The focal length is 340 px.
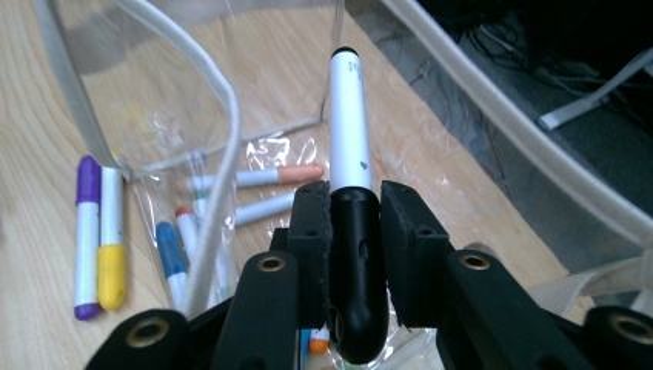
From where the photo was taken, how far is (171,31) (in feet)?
0.397

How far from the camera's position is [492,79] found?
1.561m

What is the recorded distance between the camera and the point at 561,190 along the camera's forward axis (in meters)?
0.121

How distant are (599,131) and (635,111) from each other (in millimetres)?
261

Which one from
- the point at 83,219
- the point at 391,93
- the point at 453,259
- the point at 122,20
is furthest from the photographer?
the point at 391,93

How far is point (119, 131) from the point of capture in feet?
1.033

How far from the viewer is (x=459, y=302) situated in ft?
0.209

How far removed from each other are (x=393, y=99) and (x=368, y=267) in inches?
13.93

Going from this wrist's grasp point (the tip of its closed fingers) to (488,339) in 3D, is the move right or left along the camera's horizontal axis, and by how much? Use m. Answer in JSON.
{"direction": "right", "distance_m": 0.017}

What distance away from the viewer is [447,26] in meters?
1.605

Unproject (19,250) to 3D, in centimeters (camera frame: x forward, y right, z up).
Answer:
(25.2, -23.2, -4.9)

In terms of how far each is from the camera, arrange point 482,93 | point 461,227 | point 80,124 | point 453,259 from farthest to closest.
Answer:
point 461,227, point 80,124, point 482,93, point 453,259

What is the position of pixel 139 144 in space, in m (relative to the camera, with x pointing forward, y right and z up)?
(0.314, -0.175, 0.040)

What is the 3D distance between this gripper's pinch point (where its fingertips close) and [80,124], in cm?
16.9

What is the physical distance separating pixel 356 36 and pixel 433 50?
342 mm

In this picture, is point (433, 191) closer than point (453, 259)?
No

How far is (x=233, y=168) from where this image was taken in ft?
0.334

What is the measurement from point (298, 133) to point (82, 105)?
207 millimetres

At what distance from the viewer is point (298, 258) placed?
2.93 inches

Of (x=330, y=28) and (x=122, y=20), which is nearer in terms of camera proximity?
(x=122, y=20)

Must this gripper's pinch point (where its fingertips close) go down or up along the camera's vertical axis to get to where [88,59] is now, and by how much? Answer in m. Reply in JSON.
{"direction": "up", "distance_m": 0.070}

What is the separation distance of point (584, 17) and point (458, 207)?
1576 millimetres

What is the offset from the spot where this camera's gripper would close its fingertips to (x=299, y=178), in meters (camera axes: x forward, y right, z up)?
(0.207, -0.034, 0.016)

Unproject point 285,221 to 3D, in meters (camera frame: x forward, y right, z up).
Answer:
(0.307, -0.036, -0.032)

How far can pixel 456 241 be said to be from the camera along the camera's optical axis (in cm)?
33.8

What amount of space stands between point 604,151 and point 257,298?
6.221 ft
